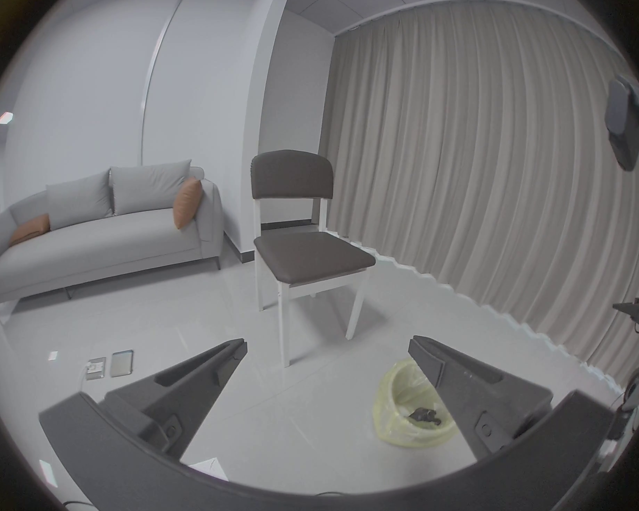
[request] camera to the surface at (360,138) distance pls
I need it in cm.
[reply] 173.3 cm.
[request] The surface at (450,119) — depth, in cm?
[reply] 104.3 cm, roughly.
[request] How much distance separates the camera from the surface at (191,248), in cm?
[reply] It's about 104.3 cm away.
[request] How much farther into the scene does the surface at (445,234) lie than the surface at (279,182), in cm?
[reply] Roughly 61.4 cm farther from the camera.
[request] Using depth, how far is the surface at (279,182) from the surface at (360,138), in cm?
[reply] That's roughly 154.5 cm.
